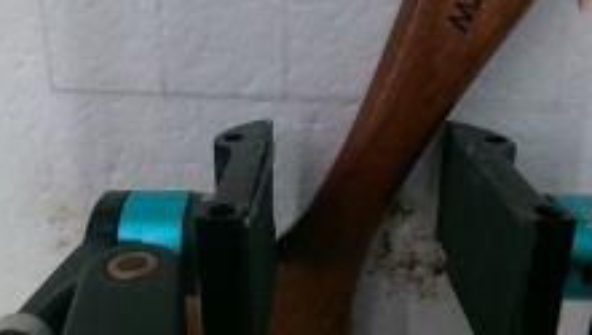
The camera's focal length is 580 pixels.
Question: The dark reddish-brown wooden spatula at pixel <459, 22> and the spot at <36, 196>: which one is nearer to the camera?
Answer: The dark reddish-brown wooden spatula at pixel <459, 22>.

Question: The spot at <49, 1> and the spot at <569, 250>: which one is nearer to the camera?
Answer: The spot at <569, 250>.

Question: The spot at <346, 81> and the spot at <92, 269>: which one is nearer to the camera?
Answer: The spot at <92, 269>.

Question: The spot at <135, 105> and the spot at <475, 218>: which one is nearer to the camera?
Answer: The spot at <475, 218>.

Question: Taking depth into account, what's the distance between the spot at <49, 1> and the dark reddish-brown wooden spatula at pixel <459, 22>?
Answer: About 7.6cm.

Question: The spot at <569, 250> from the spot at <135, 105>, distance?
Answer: About 8.2cm.

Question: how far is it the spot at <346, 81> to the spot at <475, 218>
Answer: About 3.8cm.

